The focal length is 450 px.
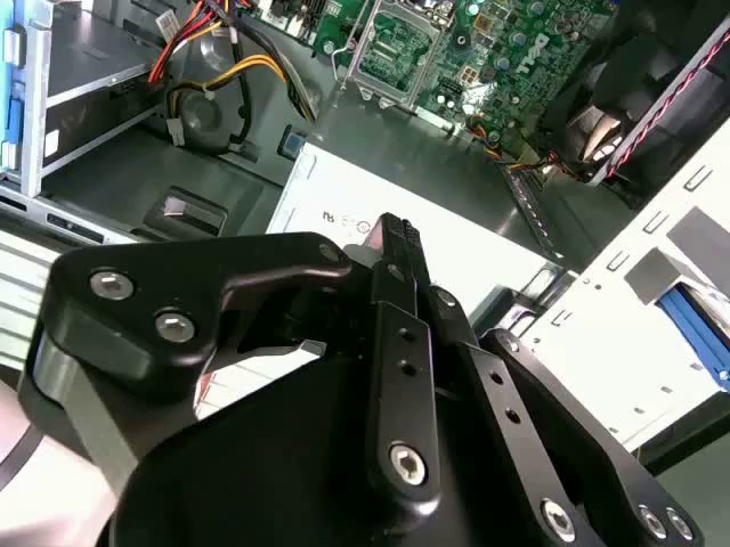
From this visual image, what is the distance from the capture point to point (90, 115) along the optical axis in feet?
0.785

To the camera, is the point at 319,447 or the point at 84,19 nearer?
the point at 319,447

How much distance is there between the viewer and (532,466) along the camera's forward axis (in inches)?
2.86

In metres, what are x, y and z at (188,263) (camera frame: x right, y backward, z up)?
(-0.033, -0.086, 0.001)

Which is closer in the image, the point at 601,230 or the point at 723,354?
the point at 601,230

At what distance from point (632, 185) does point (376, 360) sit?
170mm

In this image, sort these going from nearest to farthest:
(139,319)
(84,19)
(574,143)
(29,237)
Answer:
(139,319) < (29,237) < (574,143) < (84,19)

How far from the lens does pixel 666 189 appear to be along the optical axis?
0.180 metres

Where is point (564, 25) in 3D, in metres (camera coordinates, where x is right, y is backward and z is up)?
(0.126, -0.282, 0.155)

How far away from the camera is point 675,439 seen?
1.717m

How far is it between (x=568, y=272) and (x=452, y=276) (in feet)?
0.182

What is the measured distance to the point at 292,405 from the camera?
0.245 ft

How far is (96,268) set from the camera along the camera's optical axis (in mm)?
74

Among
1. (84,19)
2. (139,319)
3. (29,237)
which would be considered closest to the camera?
(139,319)

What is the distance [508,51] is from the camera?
0.964 feet

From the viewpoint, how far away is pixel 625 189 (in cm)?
19.8

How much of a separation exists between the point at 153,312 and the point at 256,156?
0.303 m

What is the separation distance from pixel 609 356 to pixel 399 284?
1.401 ft

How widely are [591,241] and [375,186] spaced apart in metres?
0.119

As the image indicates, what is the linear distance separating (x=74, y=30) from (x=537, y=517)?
13.18 inches

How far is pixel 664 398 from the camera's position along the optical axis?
1.603 ft

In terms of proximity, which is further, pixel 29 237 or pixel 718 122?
pixel 29 237

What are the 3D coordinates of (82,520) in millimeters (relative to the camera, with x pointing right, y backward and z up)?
(-246, -391, -219)
